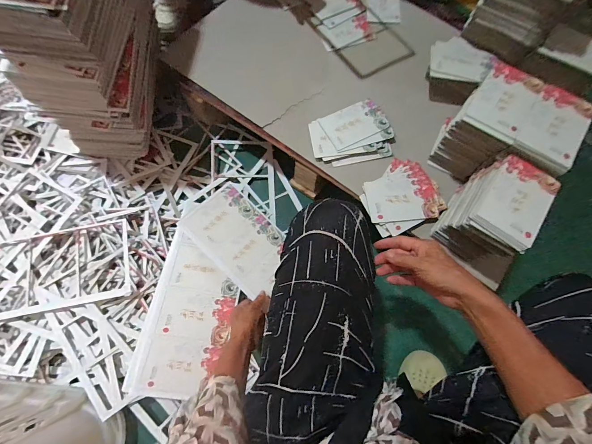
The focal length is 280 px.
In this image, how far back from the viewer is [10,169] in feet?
2.301

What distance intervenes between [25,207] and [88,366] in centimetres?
38.6

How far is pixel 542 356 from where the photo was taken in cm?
30.8

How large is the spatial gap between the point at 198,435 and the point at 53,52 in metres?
0.623

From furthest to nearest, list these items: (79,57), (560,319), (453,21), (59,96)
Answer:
1. (453,21)
2. (59,96)
3. (79,57)
4. (560,319)

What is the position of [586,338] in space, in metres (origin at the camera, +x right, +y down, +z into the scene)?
(0.346, 0.139, 0.334)

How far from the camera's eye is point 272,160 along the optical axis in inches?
29.97

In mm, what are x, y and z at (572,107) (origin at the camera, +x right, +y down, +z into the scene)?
(463, -192, 469)

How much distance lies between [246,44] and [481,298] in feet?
2.479

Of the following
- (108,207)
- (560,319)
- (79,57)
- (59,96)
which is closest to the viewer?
(560,319)

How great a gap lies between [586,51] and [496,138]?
0.348 meters

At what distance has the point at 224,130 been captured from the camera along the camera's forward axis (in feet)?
2.595

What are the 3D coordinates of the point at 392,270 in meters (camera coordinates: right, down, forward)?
(0.145, 0.073, 0.422)

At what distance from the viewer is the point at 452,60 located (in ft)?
2.007

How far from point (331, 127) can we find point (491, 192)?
0.331 m

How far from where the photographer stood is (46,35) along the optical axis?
1.474 feet

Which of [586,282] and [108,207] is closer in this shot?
[586,282]

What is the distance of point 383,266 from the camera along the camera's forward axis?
430 millimetres

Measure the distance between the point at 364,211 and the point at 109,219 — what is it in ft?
1.874

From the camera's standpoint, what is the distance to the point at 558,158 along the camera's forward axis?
0.435 metres

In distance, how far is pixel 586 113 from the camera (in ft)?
1.531

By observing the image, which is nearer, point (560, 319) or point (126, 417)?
point (560, 319)

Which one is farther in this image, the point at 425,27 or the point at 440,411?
the point at 425,27
